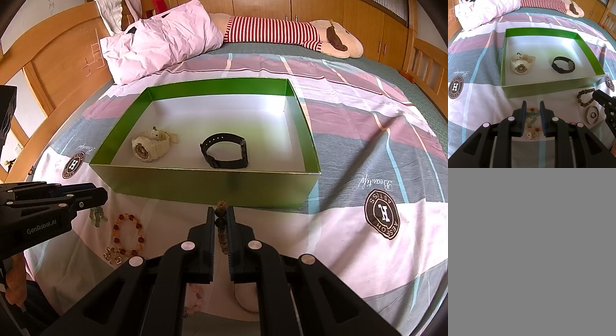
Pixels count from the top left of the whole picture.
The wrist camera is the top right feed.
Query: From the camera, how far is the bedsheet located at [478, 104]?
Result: approximately 17.6 centimetres
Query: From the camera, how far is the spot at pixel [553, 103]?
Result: approximately 19.8 centimetres
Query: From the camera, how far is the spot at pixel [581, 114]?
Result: approximately 19.0 centimetres
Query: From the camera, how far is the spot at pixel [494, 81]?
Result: approximately 20.8 centimetres
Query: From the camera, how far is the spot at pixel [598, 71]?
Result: approximately 19.4 centimetres
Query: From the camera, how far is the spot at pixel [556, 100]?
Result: approximately 20.2 centimetres
